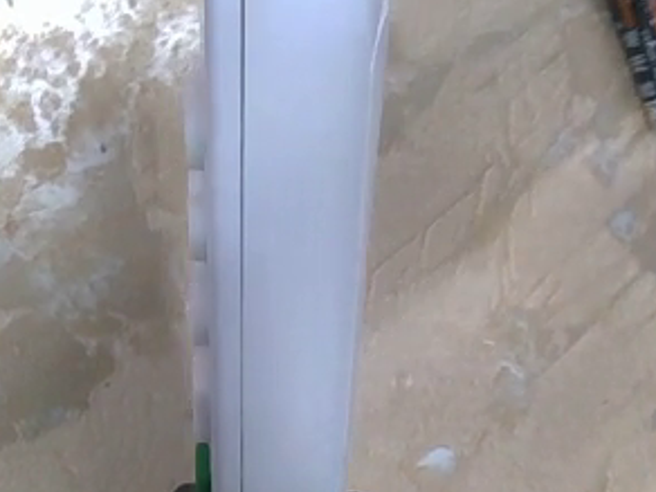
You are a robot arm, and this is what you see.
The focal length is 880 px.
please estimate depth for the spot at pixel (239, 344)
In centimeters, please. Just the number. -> 9.8
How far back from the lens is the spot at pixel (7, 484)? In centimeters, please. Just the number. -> 16.6
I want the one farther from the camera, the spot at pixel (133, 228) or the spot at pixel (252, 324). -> spot at pixel (133, 228)
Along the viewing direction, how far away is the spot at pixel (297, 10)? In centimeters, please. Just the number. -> 8.5
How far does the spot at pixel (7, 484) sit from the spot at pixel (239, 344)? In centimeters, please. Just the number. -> 9.4
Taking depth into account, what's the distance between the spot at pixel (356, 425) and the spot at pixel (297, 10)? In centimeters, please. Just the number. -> 12.7
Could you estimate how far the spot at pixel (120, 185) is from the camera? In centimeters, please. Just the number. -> 17.4
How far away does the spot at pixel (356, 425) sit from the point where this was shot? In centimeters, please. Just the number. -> 19.5
